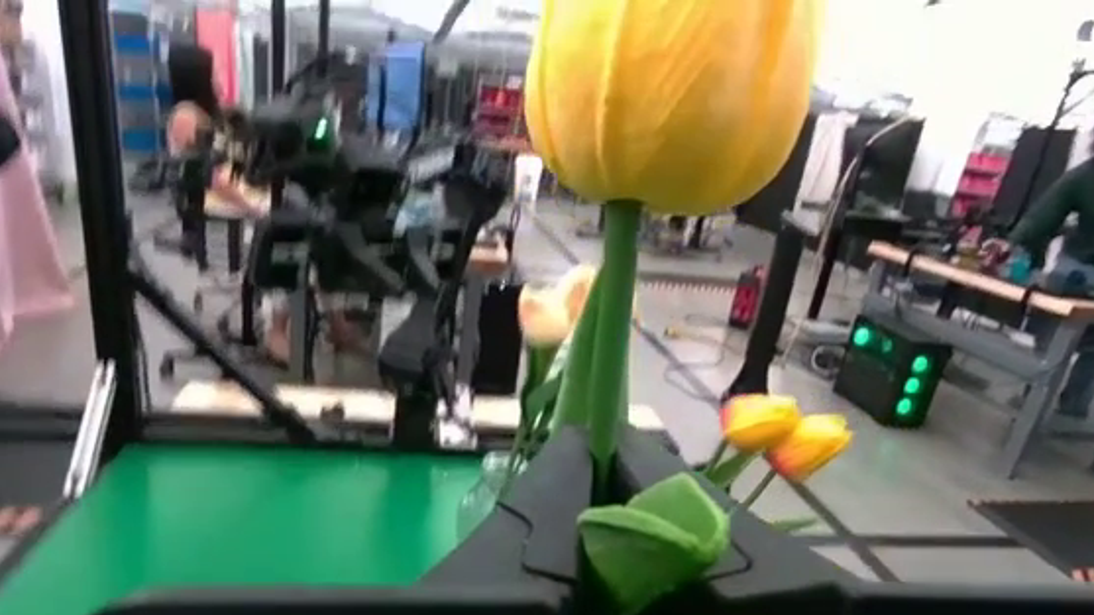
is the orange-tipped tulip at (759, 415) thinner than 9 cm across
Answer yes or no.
Yes
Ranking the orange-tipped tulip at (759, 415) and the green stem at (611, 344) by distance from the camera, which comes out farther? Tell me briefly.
The orange-tipped tulip lies farther out.
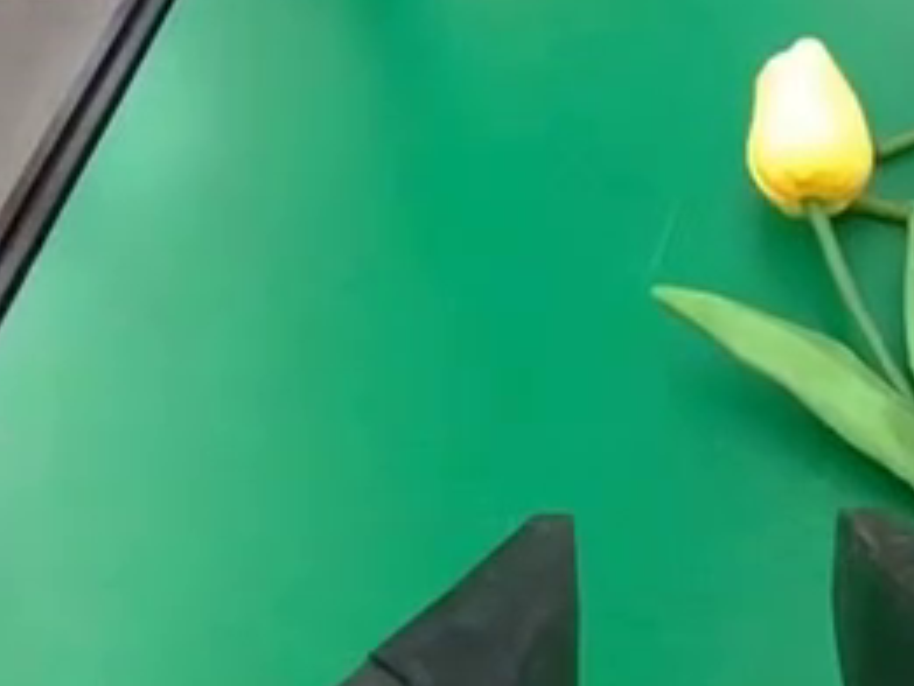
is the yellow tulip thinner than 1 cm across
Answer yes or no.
No
